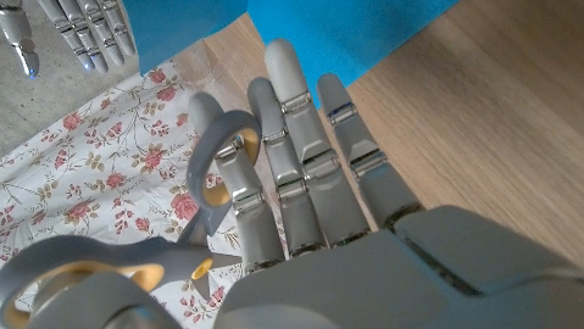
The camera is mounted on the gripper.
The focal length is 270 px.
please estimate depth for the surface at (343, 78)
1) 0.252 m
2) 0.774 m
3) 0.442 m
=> 1
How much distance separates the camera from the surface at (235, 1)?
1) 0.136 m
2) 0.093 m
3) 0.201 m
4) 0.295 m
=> 4
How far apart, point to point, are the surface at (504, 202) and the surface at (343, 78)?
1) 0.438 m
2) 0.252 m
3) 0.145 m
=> 3
